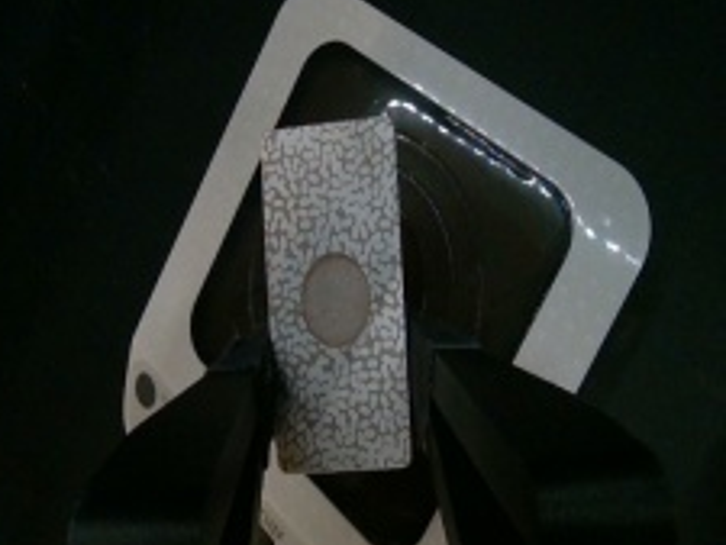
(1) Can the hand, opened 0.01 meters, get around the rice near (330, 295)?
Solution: no
